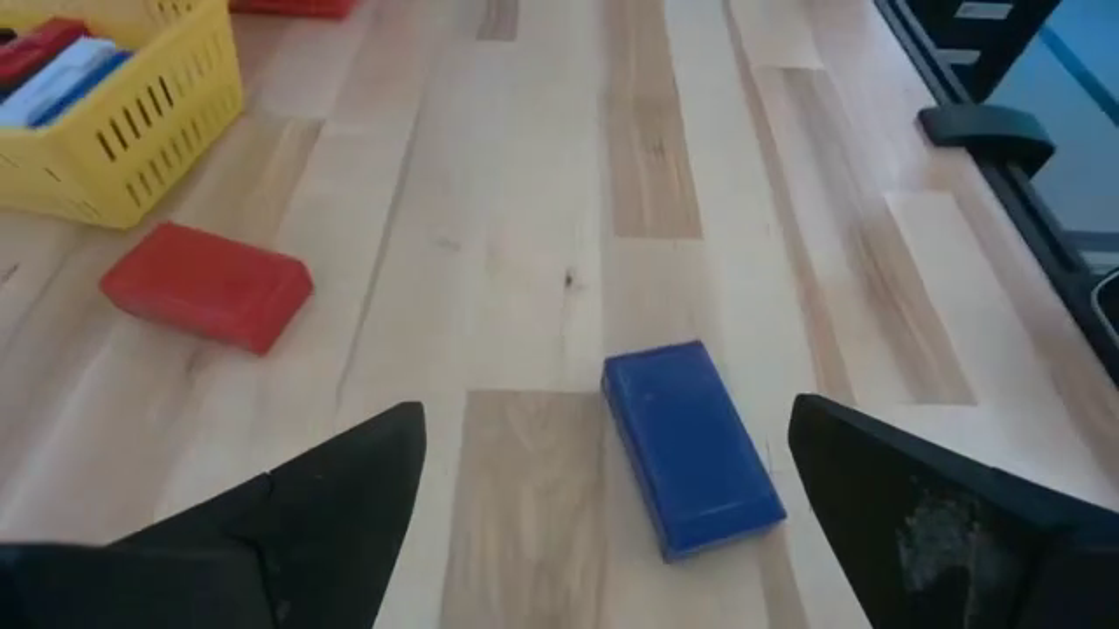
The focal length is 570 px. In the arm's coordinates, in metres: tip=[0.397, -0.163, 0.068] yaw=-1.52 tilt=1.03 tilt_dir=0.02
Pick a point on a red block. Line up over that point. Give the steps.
Red block: at (200, 282)
Spot straight below the gripper: (588, 541)
Error right in the image ≈ -0.135 m
Error up in the image ≈ 0.081 m
Image right, in the arm's axes = (cos(yaw), sin(yaw)) = (cos(-1.52), sin(-1.52)) = (0.051, -0.999)
Image up, in the arm's axes = (-sin(yaw), cos(yaw)) = (0.999, 0.051)
Move = error right × image right + error up × image up = -0.135 × (0.051, -0.999) + 0.081 × (0.999, 0.051) = (0.074, 0.139) m
Target = tip + move = (0.397, -0.163) + (0.074, 0.139) = (0.471, -0.024) m
Distance to move = √(0.074² + 0.139²) = 0.157 m
Lined up before the move (within 0.02 m)? 0.157 ≥ 0.02, so no
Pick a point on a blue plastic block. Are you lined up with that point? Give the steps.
Blue plastic block: at (708, 491)
Spot straight below the gripper: (588, 541)
Error right in the image ≈ 0.034 m
Error up in the image ≈ 0.009 m
Image right, in the arm's axes = (cos(yaw), sin(yaw)) = (cos(-1.52), sin(-1.52)) = (0.051, -0.999)
Image up, in the arm's axes = (-sin(yaw), cos(yaw)) = (0.999, 0.051)
Move = error right × image right + error up × image up = 0.034 × (0.051, -0.999) + 0.009 × (0.999, 0.051) = (0.011, -0.034) m
Target = tip + move = (0.397, -0.163) + (0.011, -0.034) = (0.408, -0.197) m
Distance to move = √(0.011² + (-0.034)²) = 0.036 m
Lined up (within 0.02 m)? 0.036 ≥ 0.02, so no
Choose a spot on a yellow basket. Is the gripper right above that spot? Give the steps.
Yellow basket: at (91, 168)
Spot straight below the gripper: (588, 541)
Error right in the image ≈ -0.176 m
Error up in the image ≈ 0.114 m
Image right, in the arm's axes = (cos(yaw), sin(yaw)) = (cos(-1.52), sin(-1.52)) = (0.051, -0.999)
Image up, in the arm's axes = (-sin(yaw), cos(yaw)) = (0.999, 0.051)
Move = error right × image right + error up × image up = -0.176 × (0.051, -0.999) + 0.114 × (0.999, 0.051) = (0.105, 0.182) m
Target = tip + move = (0.397, -0.163) + (0.105, 0.182) = (0.502, 0.019) m
Distance to move = √(0.105² + 0.182²) = 0.210 m
Lined up (within 0.02 m)? 0.210 ≥ 0.02, so no
